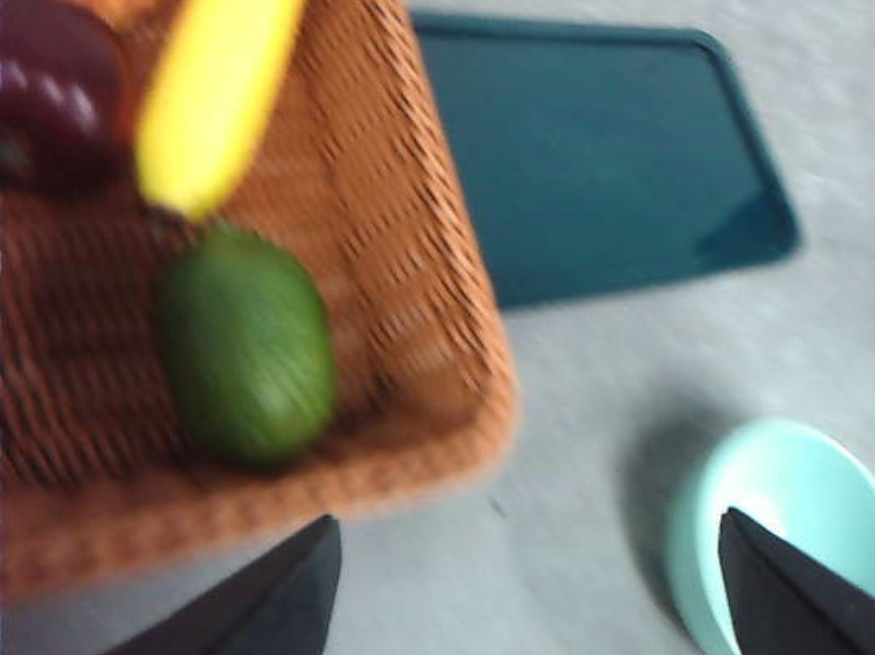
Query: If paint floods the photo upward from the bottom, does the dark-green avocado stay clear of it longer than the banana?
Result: no
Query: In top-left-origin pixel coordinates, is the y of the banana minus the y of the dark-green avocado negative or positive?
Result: negative
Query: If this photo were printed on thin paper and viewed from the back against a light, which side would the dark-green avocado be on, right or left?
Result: right
